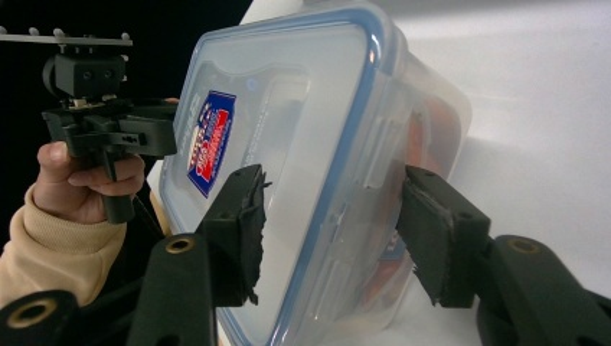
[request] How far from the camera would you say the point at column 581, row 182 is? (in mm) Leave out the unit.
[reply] 117
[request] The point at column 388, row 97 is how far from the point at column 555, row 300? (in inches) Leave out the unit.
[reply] 2.1
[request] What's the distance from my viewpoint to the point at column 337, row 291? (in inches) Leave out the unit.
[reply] 3.7
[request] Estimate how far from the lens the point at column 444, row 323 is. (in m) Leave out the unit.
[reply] 0.132
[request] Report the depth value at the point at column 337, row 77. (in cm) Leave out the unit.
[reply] 9.2
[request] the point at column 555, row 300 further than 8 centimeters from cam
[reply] no
